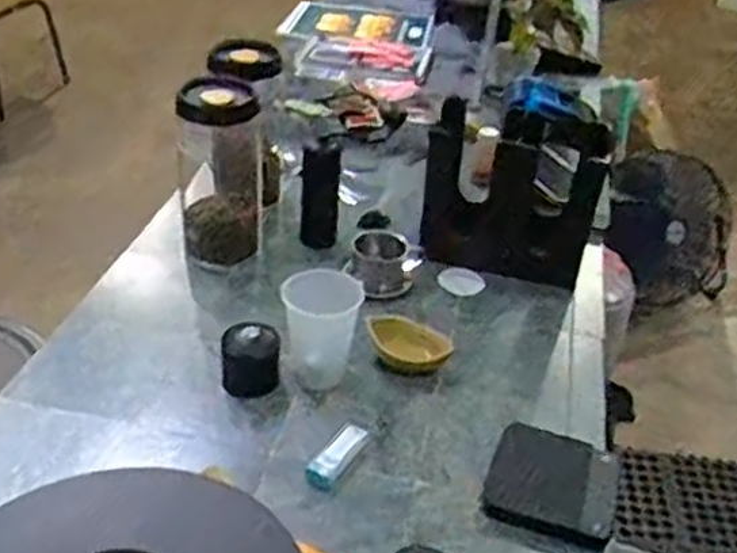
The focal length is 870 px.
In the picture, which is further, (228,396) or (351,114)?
(351,114)

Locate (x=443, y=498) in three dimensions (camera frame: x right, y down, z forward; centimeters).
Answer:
(7.5, 21.9, 87.0)

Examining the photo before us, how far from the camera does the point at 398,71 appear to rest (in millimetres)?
1812

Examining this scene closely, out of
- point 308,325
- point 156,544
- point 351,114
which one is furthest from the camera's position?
point 351,114

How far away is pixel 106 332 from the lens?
1.089m

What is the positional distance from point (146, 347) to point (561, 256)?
583 millimetres

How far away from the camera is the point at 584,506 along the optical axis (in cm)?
90.3

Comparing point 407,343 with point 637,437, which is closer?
point 407,343

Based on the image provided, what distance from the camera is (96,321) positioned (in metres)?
1.109

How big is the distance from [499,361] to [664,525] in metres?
1.348

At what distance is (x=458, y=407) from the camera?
989 millimetres

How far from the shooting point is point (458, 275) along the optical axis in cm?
119.2

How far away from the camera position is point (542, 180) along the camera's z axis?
125.5 cm

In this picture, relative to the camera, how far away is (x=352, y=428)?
3.051ft

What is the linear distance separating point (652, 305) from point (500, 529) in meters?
2.134

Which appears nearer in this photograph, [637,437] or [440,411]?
[440,411]

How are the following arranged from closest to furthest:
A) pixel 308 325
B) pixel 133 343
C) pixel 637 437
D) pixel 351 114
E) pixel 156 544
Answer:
pixel 156 544
pixel 308 325
pixel 133 343
pixel 351 114
pixel 637 437

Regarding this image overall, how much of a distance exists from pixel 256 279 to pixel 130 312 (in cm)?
16.6

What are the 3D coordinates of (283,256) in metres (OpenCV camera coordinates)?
(-0.127, -0.030, 1.325)

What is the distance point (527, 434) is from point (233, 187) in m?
0.521

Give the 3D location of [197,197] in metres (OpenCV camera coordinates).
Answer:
(-0.232, -0.108, 1.200)

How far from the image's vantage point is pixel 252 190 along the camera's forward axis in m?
1.188

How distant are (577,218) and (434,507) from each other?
0.548 metres
